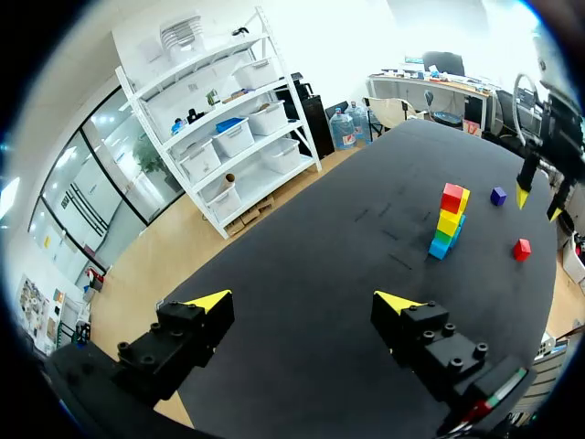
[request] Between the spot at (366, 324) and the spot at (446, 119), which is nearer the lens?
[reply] It looks like the spot at (366, 324) is nearer.
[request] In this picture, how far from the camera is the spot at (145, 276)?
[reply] 5.4 feet, roughly.
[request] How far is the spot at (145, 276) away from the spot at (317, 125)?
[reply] It comes to 8.5 feet.
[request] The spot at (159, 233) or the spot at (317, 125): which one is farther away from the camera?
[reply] The spot at (159, 233), I'd say.
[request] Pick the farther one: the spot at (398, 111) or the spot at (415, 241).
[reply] It would be the spot at (398, 111).
